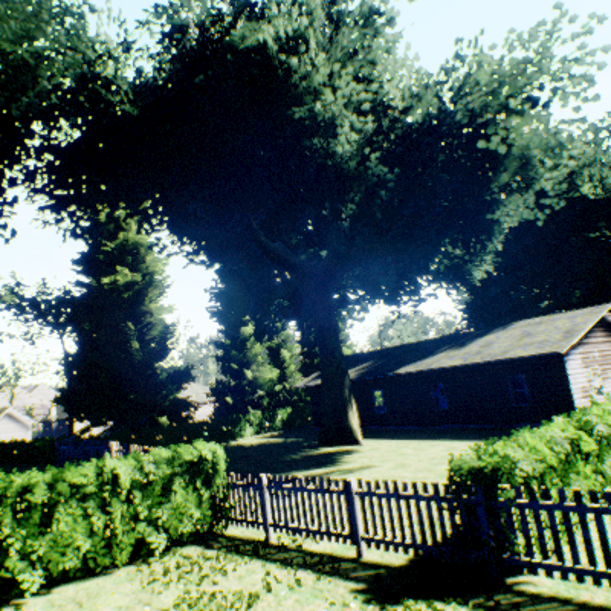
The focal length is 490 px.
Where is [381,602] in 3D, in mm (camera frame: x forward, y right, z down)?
(7274, 1071, 4322)

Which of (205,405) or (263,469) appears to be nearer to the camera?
(263,469)

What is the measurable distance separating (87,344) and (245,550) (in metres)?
37.8

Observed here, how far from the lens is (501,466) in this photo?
7725mm

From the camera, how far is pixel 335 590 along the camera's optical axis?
7852 millimetres

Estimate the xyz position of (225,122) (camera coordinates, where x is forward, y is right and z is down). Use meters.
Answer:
(22.99, -3.89, -8.72)

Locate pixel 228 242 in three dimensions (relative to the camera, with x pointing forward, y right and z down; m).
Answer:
(29.44, -4.78, -3.87)

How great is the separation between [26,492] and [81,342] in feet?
118

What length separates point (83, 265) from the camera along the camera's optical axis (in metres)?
46.1

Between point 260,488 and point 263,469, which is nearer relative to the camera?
point 260,488

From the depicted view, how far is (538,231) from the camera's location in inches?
1523

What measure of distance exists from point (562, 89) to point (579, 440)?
13.9 metres

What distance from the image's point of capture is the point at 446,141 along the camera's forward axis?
24067mm

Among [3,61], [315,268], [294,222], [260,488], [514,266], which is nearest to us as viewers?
[260,488]

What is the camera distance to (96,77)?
21764 millimetres

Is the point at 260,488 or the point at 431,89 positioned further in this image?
the point at 431,89

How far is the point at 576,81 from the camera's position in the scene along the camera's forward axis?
18173mm

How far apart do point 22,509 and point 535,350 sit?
2280 cm

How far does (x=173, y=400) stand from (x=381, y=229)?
2795cm

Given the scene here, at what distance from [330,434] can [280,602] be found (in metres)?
20.4

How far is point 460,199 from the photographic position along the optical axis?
25.1 m

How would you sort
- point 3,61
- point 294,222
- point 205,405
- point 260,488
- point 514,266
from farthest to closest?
point 205,405, point 514,266, point 294,222, point 3,61, point 260,488

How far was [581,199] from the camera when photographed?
40.1 m
